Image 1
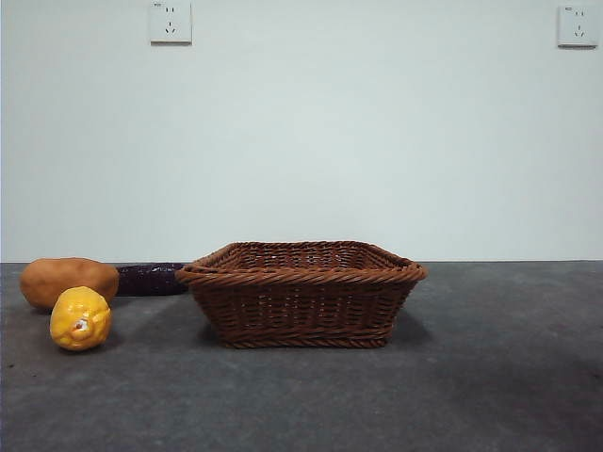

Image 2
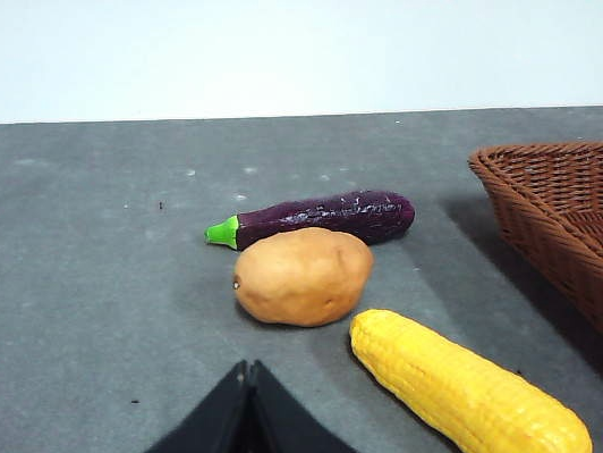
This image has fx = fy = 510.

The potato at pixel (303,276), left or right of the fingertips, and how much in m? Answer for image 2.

right 0.03

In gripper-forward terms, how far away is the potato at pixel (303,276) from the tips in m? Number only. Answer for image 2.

0.17

